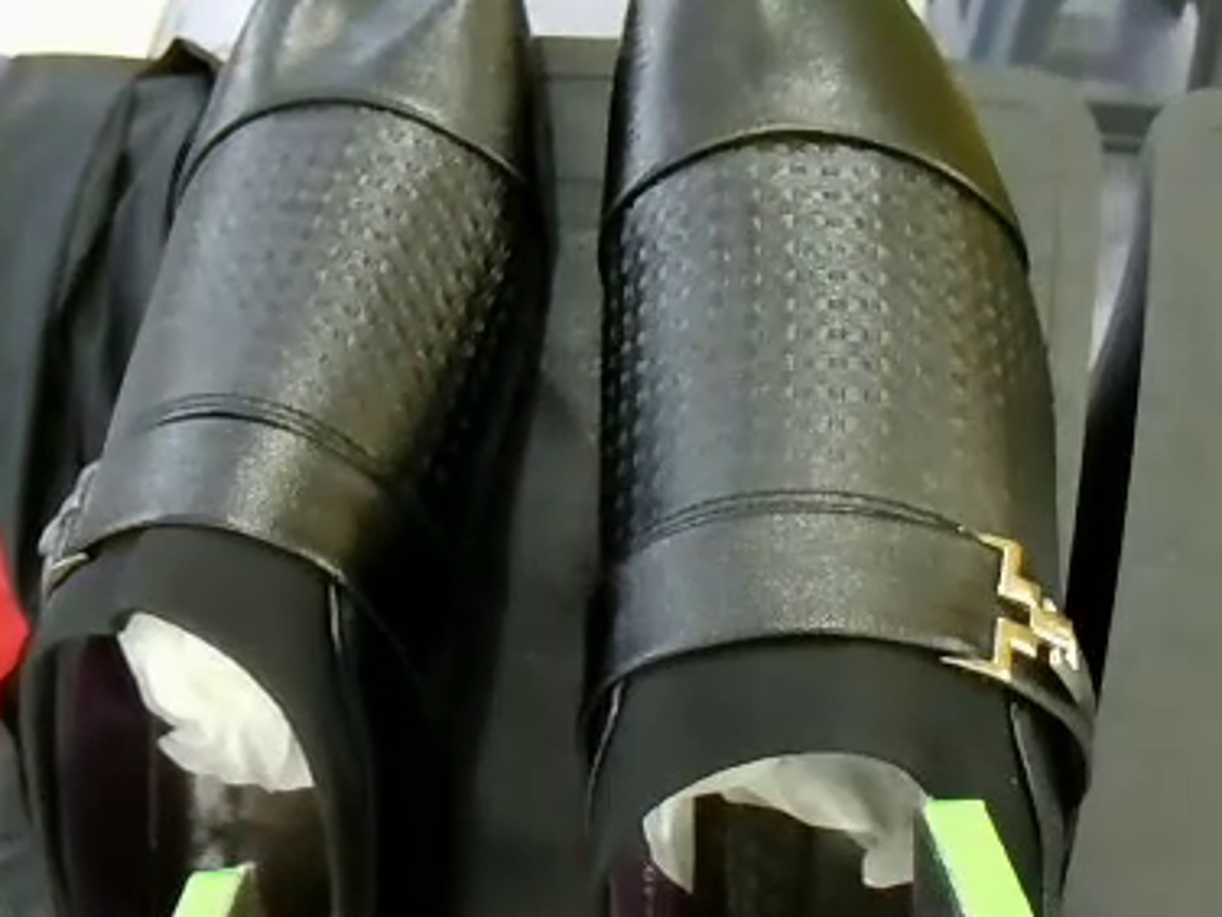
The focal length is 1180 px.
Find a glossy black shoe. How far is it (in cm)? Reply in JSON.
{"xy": [290, 489], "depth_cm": 18.7}
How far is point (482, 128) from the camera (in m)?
0.226
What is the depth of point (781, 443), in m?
0.179
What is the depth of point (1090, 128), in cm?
23.1
